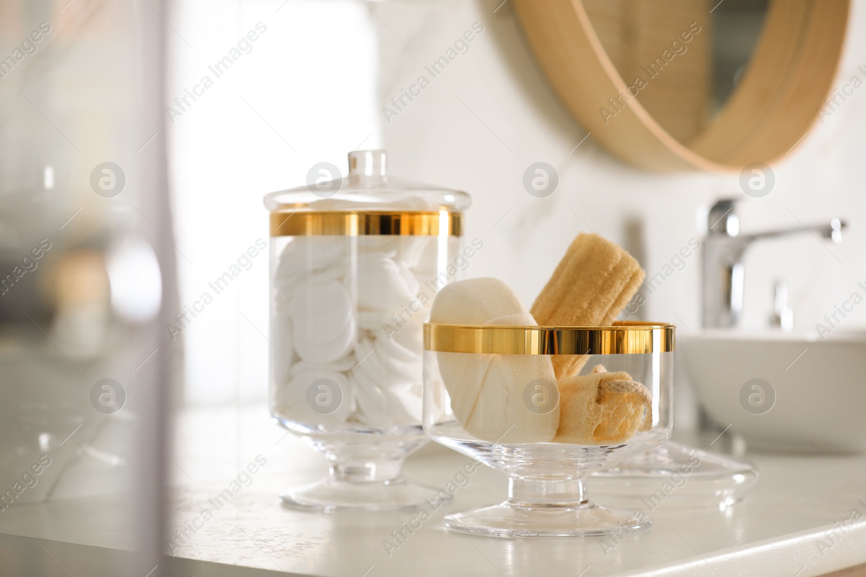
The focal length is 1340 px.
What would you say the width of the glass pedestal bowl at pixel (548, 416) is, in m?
0.147 m.
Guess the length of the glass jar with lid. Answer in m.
0.237 m.
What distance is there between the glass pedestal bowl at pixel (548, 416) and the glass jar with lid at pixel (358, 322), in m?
0.163 m.
